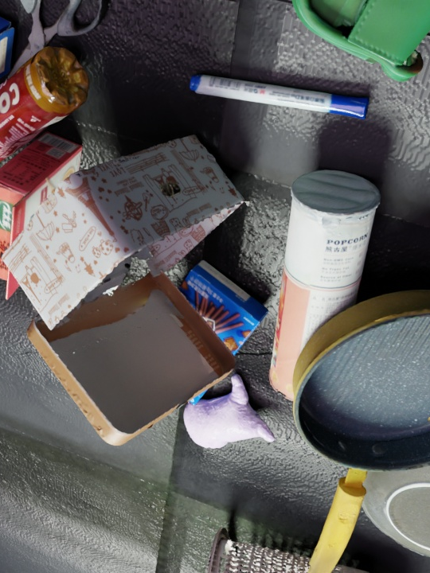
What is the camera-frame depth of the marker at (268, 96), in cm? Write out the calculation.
Edges: (189, 83), (367, 109)
Physical size parallel to the image plane ≈ 14.5 cm
Apparent size = √((367 - 189)² + (109 - 83)²) = 180 px
Focal length ≈ 730 px
Distance from the camera = focal length × physical size / apparent size = 730 × 14.5 / 180 = 58.8 cm
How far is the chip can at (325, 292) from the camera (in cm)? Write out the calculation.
Edges: (319, 170), (291, 399)
Physical size parallel to the image plane ≈ 20.6 cm
Apparent size = √((319 - 291)² + (399 - 170)²) = 231 px
Distance from the camera = focal length × physical size / apparent size = 730 × 20.6 / 231 = 65.1 cm
